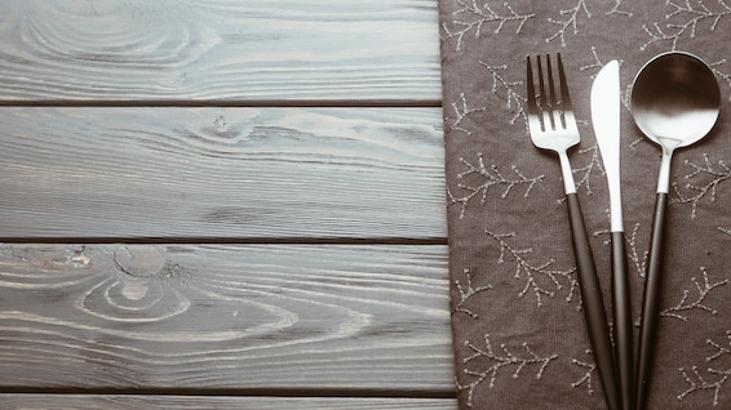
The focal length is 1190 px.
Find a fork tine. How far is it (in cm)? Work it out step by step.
Pixel: (565, 93)
Edges: (558, 53), (566, 126)
Size in the image = sqrt((566 - 558)^2 + (126 - 53)^2) = 73 px
Physical size: about 4.3 cm
Depth = focal length * physical size / size in the image = 1190 * 4.3 / 73 = 70.1 cm
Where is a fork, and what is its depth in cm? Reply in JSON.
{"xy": [561, 141], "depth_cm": 67.9}
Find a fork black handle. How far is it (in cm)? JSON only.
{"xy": [596, 312], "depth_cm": 63.7}
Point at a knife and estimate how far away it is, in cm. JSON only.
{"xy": [616, 218], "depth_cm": 65.7}
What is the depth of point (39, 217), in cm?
70.6
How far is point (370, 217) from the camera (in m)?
0.696
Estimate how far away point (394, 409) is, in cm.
66.0
